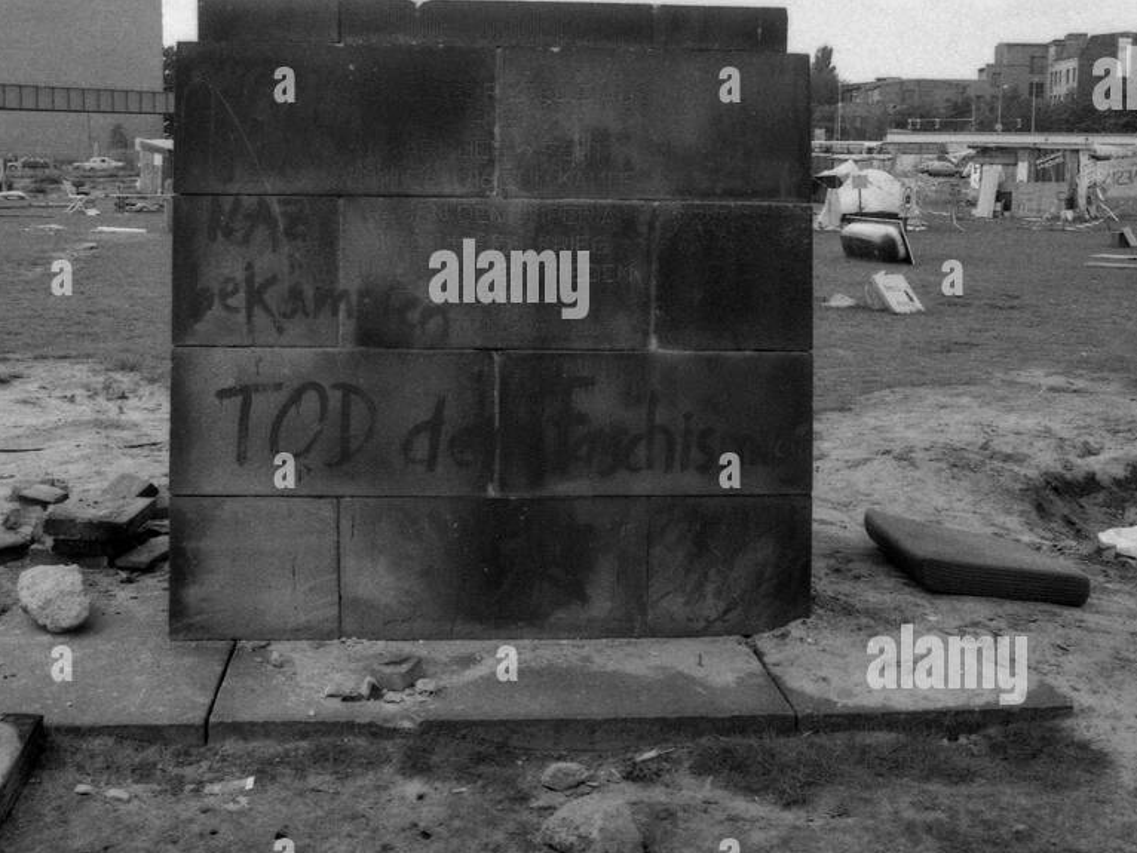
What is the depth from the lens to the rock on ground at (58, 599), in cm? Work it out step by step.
Edges: (16, 599), (91, 599)
True size across the view: about 29.8 cm
Apparent size = 91 - 16 = 75 px
Focal length: about 1340 px
Distance = focal length * true size / apparent size = 1340 * 29.8 / 75 = 532.4 cm
